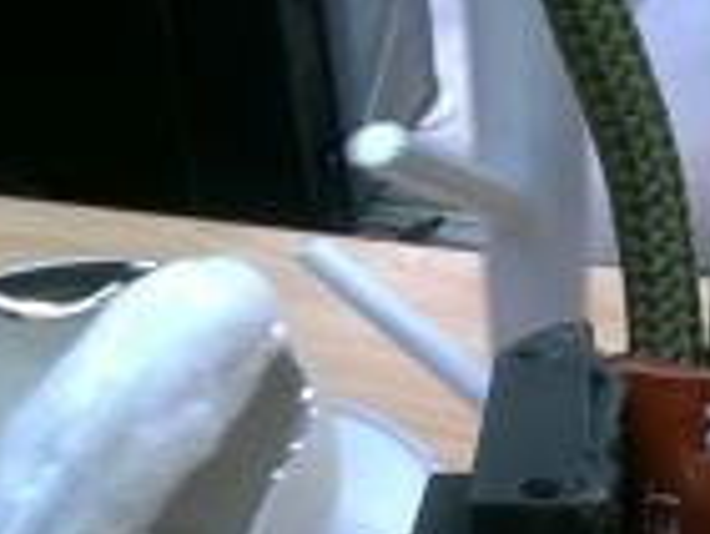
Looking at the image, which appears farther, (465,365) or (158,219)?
(158,219)

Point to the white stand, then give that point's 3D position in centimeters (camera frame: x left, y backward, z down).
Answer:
(526, 57), at (-2.8, -17.7, -3.4)

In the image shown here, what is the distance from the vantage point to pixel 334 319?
51.4 centimetres

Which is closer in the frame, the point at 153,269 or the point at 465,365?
the point at 465,365

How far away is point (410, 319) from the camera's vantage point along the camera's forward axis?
0.23 metres

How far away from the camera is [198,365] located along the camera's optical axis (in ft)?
0.87

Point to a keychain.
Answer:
(707, 229)

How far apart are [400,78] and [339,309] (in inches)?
61.32

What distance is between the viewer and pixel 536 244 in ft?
0.63

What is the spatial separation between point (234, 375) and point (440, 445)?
6.51 inches

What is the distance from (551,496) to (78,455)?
0.20 m

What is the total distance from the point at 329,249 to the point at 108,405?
6.3cm

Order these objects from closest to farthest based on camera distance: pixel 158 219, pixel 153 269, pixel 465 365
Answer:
pixel 465 365
pixel 153 269
pixel 158 219

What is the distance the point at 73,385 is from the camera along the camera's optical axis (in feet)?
0.85

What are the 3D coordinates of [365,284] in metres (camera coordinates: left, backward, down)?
(-0.003, -0.230, 0.004)

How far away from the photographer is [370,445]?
1.362 feet

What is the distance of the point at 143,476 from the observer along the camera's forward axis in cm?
25.8

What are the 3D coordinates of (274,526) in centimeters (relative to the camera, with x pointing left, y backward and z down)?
(2.0, -28.9, 6.7)

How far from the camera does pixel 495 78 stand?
0.18 metres
